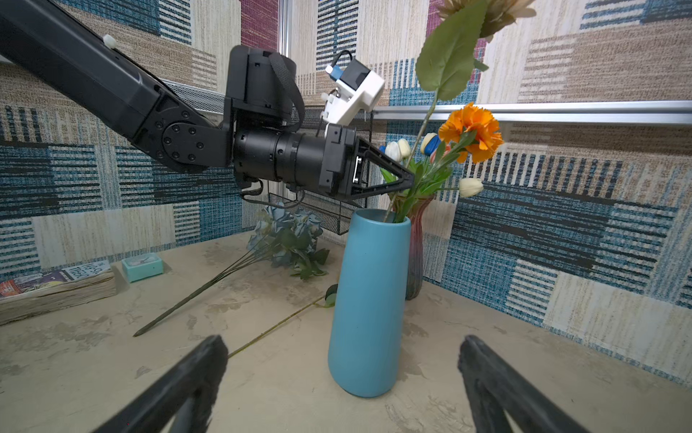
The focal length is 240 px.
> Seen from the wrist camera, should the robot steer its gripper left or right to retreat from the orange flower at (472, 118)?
left
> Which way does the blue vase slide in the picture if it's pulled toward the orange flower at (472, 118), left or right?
right
